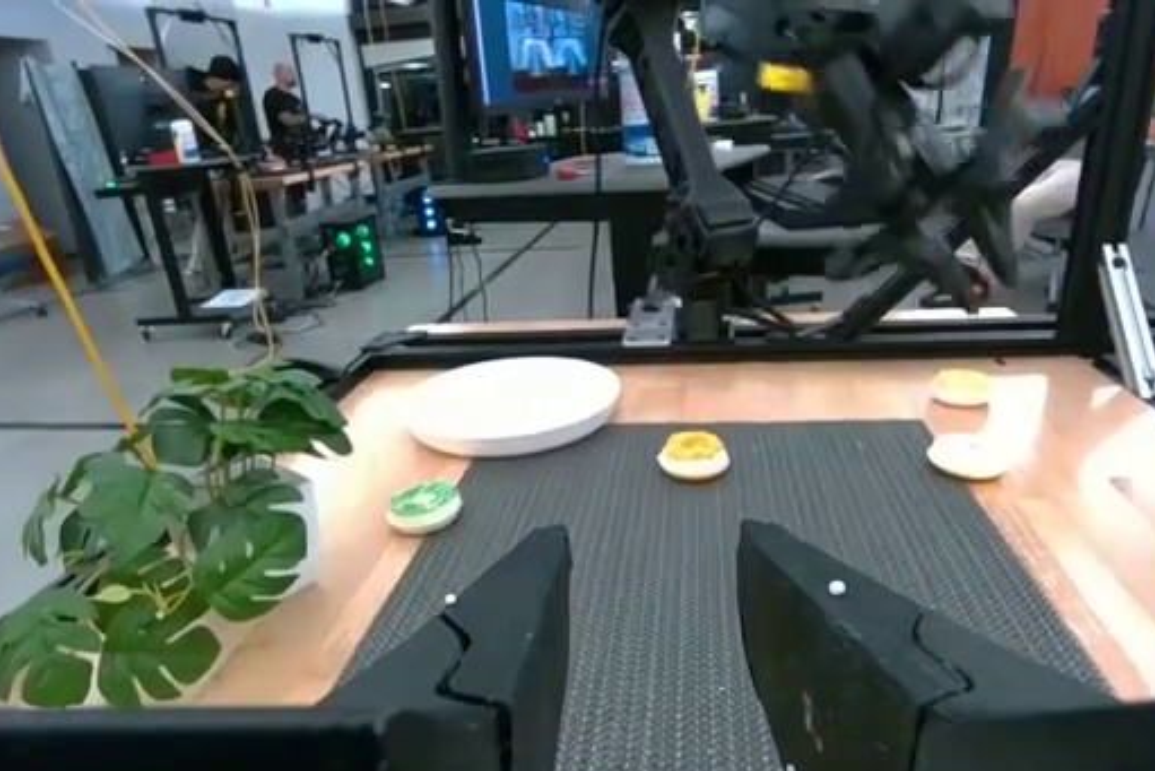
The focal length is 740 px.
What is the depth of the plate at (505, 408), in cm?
65.7
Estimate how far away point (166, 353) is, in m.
4.004
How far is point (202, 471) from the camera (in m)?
0.377
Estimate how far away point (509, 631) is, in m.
0.071
